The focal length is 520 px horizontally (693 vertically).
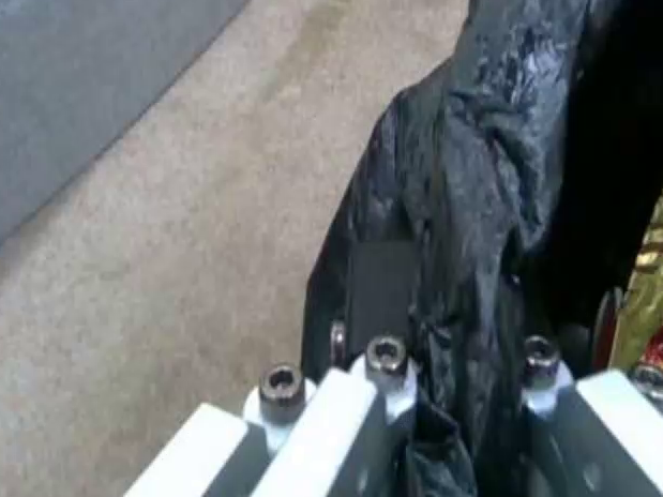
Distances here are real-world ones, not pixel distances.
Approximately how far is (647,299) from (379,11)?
2.146ft

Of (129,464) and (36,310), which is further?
(36,310)

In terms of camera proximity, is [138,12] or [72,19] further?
[138,12]

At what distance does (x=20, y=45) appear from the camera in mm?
460

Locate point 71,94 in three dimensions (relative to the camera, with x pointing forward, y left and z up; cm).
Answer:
(52.5, 24.9, 11.1)

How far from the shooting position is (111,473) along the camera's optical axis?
1.467 ft

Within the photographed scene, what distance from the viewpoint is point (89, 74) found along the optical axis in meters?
0.534

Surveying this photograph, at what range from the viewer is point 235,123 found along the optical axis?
639 millimetres

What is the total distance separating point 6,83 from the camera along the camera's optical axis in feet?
1.523

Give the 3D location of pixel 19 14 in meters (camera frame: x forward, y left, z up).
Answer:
(0.448, 0.254, 0.144)

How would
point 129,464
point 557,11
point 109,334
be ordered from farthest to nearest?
point 109,334, point 129,464, point 557,11

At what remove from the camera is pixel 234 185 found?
0.596 meters

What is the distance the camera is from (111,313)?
1.684 ft

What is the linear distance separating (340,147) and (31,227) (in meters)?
0.330

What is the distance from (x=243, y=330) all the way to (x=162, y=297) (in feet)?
0.272

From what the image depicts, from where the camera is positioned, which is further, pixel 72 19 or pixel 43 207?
pixel 43 207

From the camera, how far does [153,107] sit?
638 millimetres

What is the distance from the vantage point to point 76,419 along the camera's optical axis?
46.4 centimetres

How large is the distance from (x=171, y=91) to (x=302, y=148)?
170mm

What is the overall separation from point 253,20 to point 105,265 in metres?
0.336

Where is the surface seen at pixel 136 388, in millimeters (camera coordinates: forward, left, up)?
(481, 170, -92)

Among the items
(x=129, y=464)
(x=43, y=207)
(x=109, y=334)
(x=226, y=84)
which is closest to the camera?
(x=129, y=464)

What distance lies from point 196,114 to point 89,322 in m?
0.227
